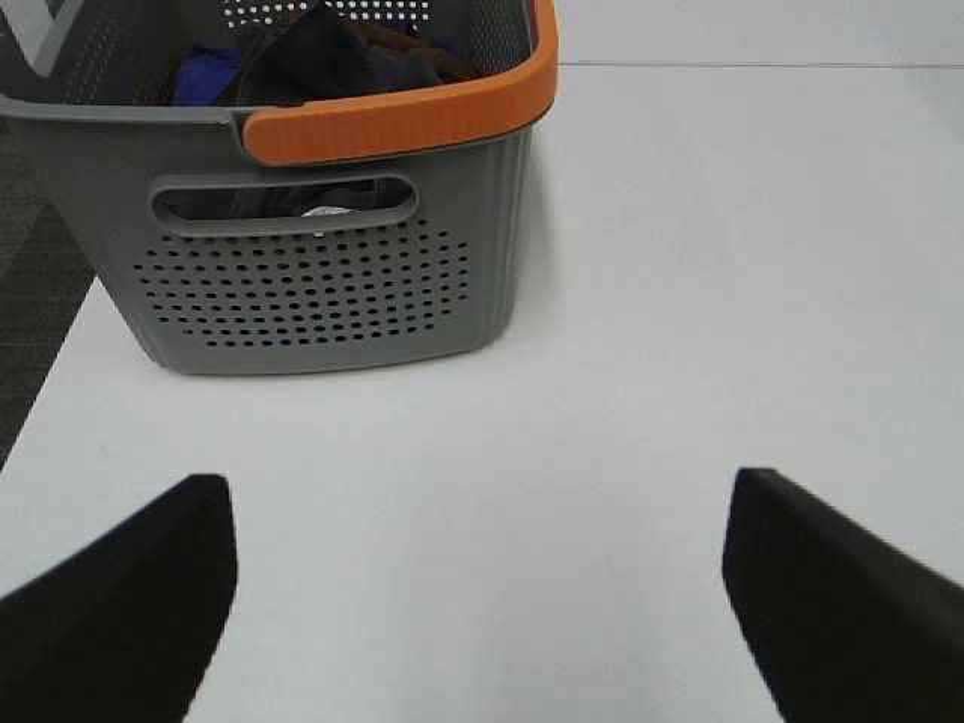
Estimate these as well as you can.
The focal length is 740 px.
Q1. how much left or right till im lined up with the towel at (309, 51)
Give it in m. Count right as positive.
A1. -0.107

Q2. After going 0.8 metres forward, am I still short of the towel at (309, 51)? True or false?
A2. False.

